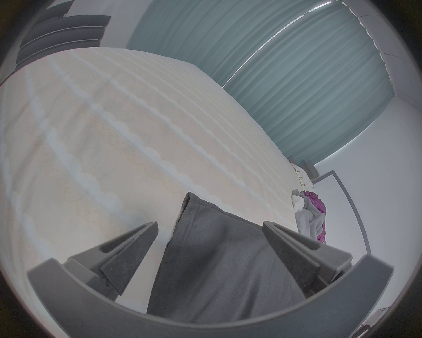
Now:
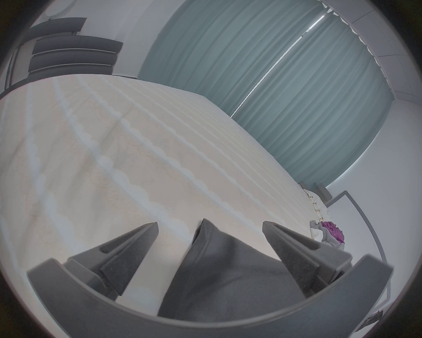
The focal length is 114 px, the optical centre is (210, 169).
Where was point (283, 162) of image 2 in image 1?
[273, 135]
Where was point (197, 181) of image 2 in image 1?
[174, 125]
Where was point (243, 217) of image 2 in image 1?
[215, 160]
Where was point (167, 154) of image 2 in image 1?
[148, 104]
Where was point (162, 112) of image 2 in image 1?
[148, 75]
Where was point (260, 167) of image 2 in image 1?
[244, 131]
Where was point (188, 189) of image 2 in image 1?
[164, 129]
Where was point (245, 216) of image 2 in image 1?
[218, 160]
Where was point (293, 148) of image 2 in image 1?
[284, 123]
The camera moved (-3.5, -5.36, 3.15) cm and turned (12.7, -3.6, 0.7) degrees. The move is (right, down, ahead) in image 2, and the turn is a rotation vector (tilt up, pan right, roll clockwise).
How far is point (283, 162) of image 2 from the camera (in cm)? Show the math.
Match in image 1: (273, 135)
Lens distortion: too large to triangulate
Estimated depth ≈ 134.3 cm
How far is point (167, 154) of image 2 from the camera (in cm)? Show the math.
Match in image 1: (148, 104)
Lens distortion: too large to triangulate
Estimated depth ≈ 18.2 cm
